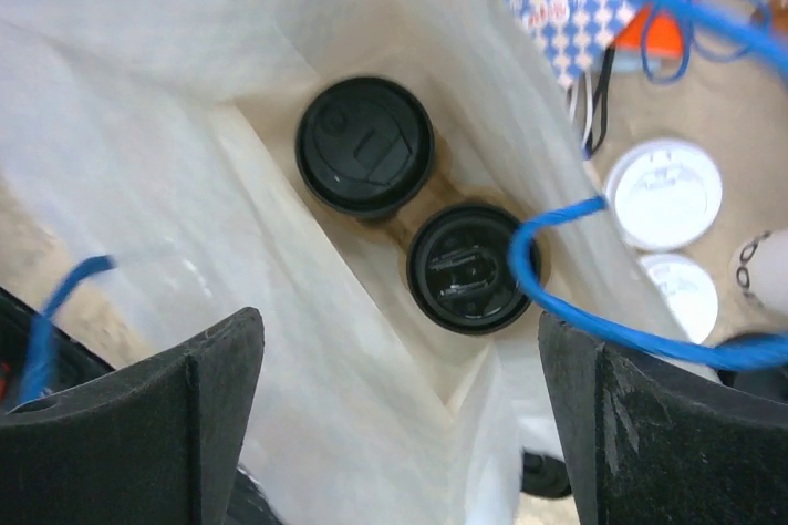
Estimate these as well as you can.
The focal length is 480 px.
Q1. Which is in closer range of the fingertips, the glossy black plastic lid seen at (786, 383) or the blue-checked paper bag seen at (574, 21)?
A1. blue-checked paper bag

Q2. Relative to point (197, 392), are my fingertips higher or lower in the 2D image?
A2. higher

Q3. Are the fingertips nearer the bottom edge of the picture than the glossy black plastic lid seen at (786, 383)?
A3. no

